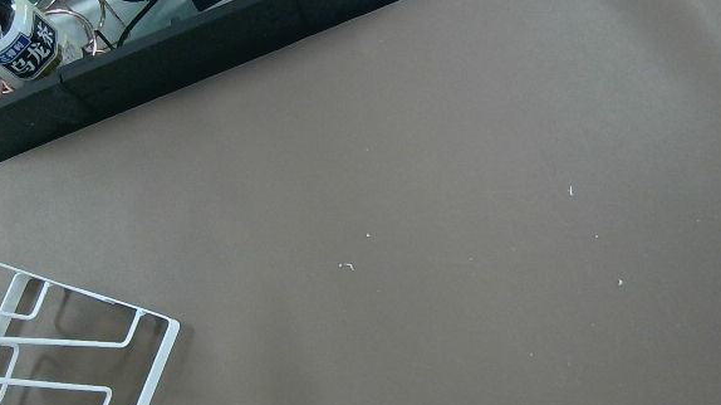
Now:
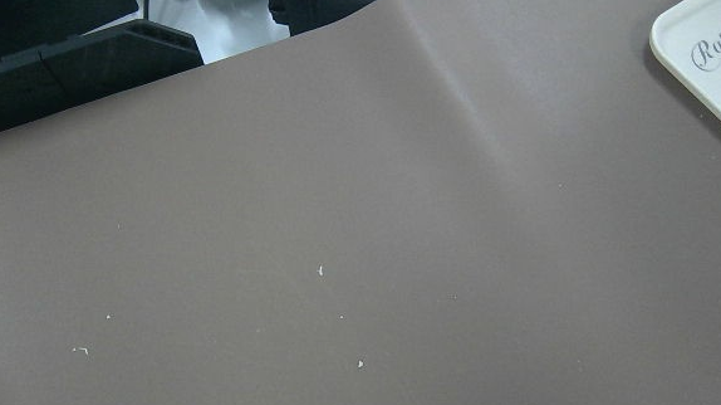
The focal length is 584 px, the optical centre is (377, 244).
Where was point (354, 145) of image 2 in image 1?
[595, 62]
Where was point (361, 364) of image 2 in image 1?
[620, 282]
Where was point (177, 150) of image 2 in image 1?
[414, 74]
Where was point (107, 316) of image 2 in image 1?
[367, 235]
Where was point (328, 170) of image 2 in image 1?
[569, 89]
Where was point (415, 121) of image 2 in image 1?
[658, 34]
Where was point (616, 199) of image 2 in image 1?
out of view
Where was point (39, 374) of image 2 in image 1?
[311, 287]
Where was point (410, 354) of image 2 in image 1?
[671, 272]
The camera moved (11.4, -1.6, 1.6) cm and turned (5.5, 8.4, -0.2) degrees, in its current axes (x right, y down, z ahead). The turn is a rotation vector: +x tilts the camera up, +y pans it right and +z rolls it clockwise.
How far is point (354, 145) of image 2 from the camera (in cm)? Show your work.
Match in image 1: (595, 62)
Lens distortion: small
With the camera's turn undone = (595, 62) rotated by (-5.5, -8.4, 0.2) degrees = (498, 129)
Parallax in x = 498 - 354 = 144 px
Pixels from centre = 498 - 377 = 121 px
Depth = (focal length · move right - pixels from centre · move ahead) / parallax = (584 · 11.4 - 121 · 1.6) / 144 = (6657.6 - 193.6) / 144 = 6464 / 144 = 44.9 cm
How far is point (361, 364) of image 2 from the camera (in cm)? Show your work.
Match in image 1: (620, 282)
Lens distortion: small
With the camera's turn undone = (620, 282) rotated by (-5.5, -8.4, 0.2) degrees = (526, 336)
Parallax in x = 526 - 361 = 165 px
Pixels from centre = 526 - 377 = 149 px
Depth = (focal length · move right - pixels from centre · move ahead) / parallax = (584 · 11.4 - 149 · 1.6) / 165 = (6657.6 - 238.4) / 165 = 6419.2 / 165 = 38.9 cm
